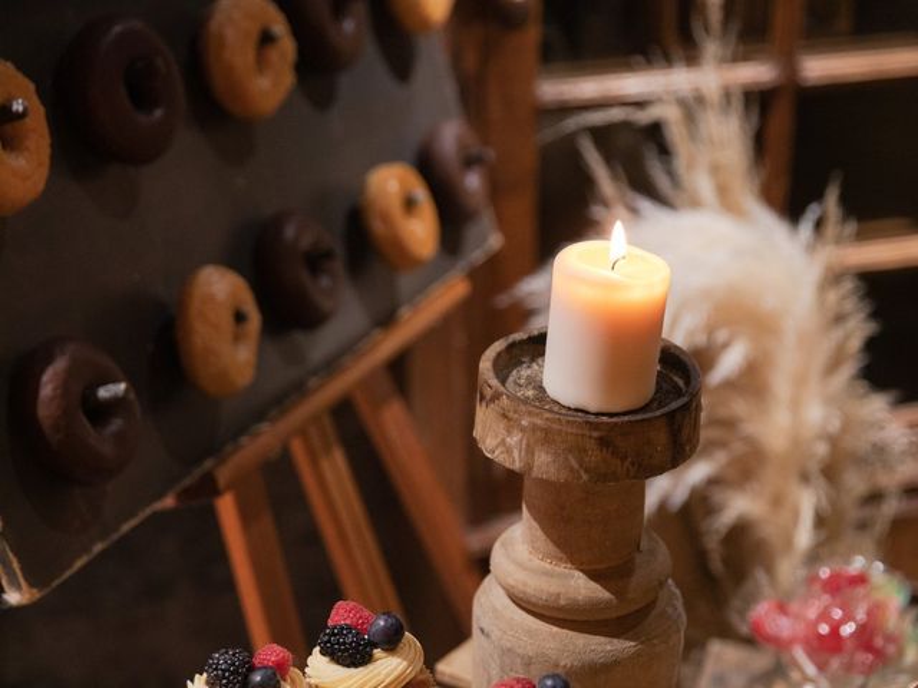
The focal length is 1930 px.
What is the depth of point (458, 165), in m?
1.526
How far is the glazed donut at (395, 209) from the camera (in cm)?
144.5
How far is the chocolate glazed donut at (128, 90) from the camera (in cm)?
114.5
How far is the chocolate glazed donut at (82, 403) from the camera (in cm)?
110.6
